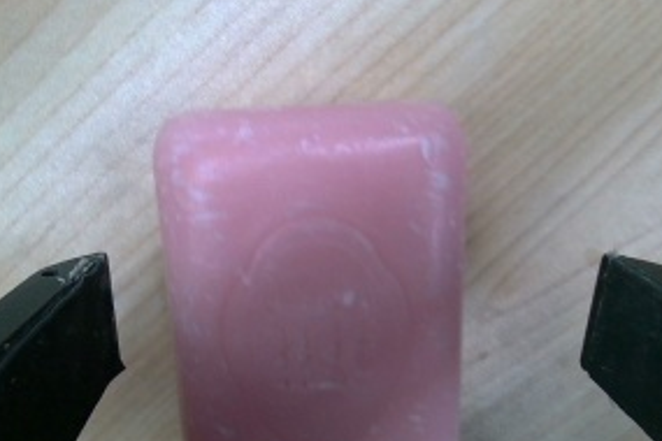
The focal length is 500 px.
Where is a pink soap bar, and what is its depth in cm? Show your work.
Location: (310, 193)
Edge pixels: (173, 311), (458, 311)
Apparent size = 458 − 173 = 285 px
Real size ≈ 4.9 cm
Distance = focal length × real size ÷ apparent size = 500 × 4.9 ÷ 285 = 8.6 cm
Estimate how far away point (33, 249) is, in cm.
11.2
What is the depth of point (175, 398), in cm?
12.0
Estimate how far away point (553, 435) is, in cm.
12.1
